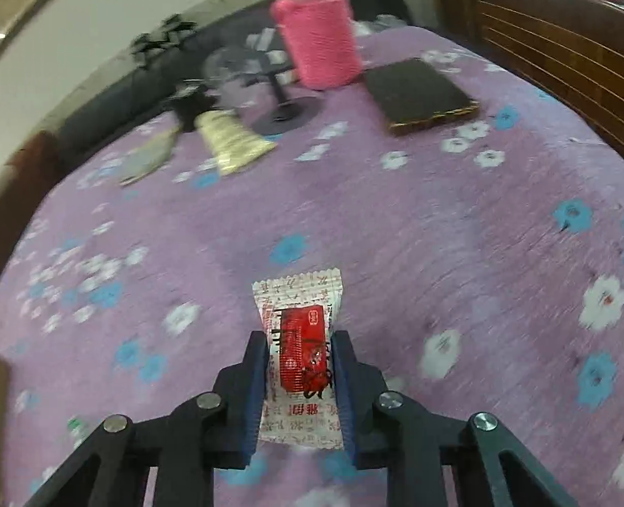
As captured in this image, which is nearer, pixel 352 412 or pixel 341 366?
pixel 352 412

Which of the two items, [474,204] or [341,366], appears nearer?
[341,366]

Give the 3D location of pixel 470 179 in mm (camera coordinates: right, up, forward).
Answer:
(98, 45, 172)

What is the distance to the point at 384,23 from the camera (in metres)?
0.893

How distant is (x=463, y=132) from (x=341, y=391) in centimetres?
20.0

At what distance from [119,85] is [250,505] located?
162.8cm

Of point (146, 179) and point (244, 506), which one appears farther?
point (146, 179)

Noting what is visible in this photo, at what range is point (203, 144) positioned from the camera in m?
0.347

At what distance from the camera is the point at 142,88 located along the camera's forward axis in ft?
3.653

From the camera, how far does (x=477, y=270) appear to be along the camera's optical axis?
0.447 ft

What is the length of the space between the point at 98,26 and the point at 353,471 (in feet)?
6.136

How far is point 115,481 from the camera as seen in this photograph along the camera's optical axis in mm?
42

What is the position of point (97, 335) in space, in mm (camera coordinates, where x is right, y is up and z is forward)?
(-170, -65, 200)

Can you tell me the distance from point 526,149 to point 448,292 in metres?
0.122

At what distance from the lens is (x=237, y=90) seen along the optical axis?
0.376 m

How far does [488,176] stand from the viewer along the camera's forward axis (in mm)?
167

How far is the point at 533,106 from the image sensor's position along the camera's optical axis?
7.27 inches

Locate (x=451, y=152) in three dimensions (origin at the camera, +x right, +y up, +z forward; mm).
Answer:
(96, 69, 191)

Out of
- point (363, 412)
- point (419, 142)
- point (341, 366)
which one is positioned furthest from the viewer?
point (419, 142)

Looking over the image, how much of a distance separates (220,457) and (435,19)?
1.689m

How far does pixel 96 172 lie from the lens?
472mm

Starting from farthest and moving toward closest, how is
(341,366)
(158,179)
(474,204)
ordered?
(158,179) → (474,204) → (341,366)

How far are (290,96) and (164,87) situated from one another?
114.2 cm
